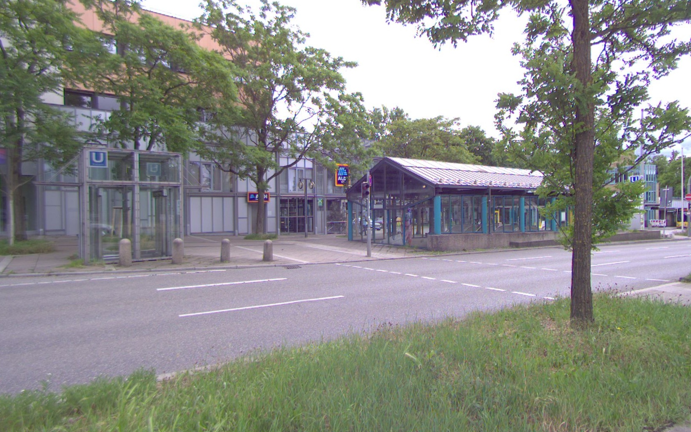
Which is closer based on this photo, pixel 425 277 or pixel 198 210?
pixel 425 277

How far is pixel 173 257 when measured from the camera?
42.9 feet

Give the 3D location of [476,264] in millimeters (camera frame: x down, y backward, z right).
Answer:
(1443, -12282, 4030)

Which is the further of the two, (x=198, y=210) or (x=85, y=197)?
(x=198, y=210)

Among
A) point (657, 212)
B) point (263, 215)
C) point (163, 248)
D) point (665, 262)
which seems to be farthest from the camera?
point (657, 212)

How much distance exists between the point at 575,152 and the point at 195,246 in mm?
15932

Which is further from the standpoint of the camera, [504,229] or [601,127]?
[504,229]

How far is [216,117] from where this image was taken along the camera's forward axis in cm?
2391

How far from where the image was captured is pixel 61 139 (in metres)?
15.0

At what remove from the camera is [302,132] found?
108ft

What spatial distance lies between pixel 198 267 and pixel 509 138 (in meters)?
10.1

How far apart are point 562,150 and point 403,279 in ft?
18.7

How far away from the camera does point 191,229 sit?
2812 centimetres

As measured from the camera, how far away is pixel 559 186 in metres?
4.61

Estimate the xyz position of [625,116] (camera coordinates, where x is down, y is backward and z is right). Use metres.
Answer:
(-1.12, -4.60, 3.28)

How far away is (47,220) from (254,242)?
12.8m

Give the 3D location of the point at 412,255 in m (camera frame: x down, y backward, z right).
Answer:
(1.54, -16.27, 2.72)

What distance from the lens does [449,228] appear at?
19.2 metres

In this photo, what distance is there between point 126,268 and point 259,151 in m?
11.2

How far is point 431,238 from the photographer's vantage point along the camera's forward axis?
60.1 feet

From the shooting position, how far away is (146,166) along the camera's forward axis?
627 inches

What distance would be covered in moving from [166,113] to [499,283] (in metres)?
13.6

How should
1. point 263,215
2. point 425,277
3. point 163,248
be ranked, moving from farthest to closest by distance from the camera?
point 263,215
point 163,248
point 425,277
